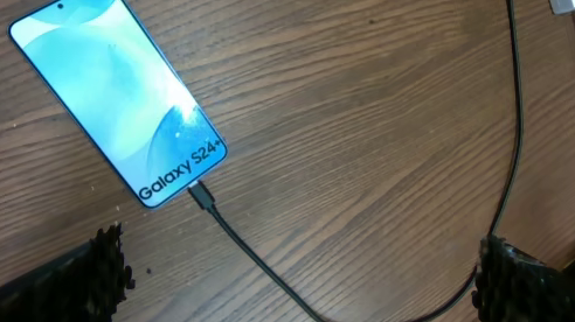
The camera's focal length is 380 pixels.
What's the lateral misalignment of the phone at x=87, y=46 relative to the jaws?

6.0 in left

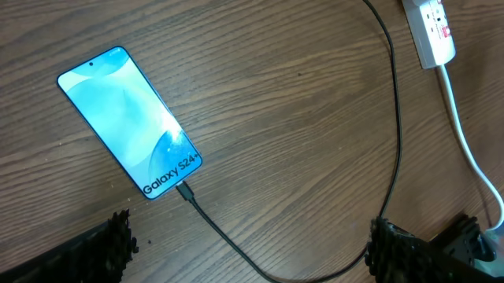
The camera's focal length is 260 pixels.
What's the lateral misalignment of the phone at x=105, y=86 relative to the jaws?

6.0 in left

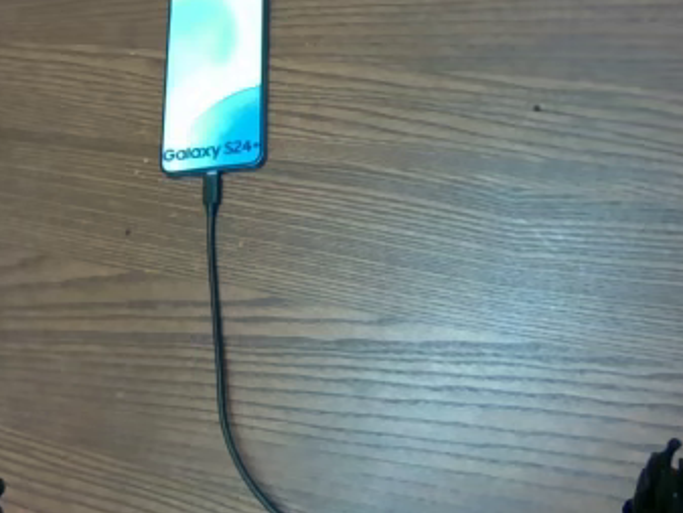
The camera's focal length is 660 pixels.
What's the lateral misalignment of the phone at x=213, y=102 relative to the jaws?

2.9 in left

